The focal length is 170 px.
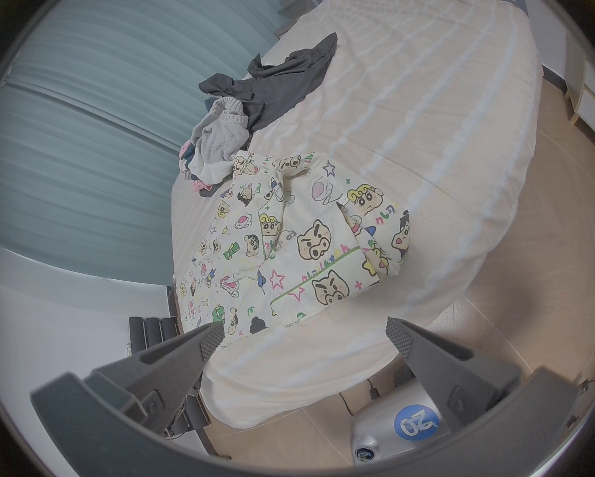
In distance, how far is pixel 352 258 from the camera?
0.164 metres

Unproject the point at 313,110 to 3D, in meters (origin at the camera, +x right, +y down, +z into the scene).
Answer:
(0.034, -0.274, 0.315)

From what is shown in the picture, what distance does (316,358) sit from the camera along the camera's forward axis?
19.4 centimetres

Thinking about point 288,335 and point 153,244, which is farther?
point 153,244

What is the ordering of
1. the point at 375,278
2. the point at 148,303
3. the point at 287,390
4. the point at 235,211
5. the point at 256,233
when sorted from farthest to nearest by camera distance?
the point at 148,303 > the point at 235,211 > the point at 256,233 > the point at 287,390 > the point at 375,278

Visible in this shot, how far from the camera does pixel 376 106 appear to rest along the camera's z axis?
0.225m

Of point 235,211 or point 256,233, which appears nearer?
point 256,233

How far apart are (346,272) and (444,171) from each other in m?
0.165

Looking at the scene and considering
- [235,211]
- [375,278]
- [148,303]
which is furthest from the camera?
[148,303]

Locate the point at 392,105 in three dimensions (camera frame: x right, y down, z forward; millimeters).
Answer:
(150, -211, 207)

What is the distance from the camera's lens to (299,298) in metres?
0.213

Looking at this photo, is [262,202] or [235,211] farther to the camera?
[235,211]

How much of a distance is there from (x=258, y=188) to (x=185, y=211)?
579 mm

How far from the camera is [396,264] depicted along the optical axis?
159 mm

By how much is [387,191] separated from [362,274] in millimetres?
111

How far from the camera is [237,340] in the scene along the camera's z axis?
280mm

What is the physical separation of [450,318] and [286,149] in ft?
2.169

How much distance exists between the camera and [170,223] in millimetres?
1530

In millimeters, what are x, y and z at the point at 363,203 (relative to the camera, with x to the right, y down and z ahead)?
(82, -44, 203)

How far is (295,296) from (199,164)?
1.532 feet

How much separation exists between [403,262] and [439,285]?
4.7 centimetres

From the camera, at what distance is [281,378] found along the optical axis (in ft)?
0.709

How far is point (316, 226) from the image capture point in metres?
0.203
